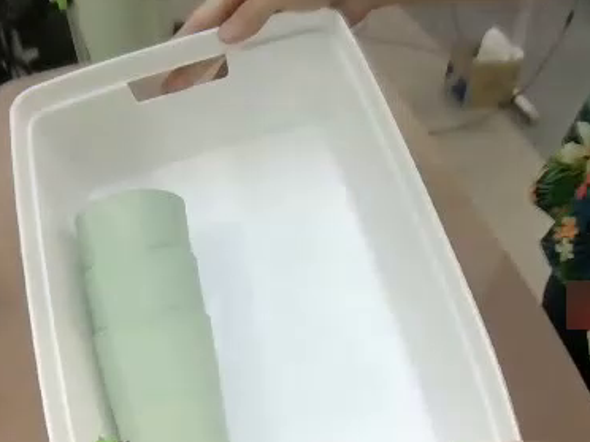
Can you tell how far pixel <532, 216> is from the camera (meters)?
Close to 1.970 meters.
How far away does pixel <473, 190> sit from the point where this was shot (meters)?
I'd estimate 2.034 meters.
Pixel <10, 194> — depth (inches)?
26.4 inches, roughly.
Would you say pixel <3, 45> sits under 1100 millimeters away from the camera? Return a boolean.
false
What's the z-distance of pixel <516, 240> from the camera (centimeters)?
Pixel <516, 240> sits about 188.6 centimeters away.
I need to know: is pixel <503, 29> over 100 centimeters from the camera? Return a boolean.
true
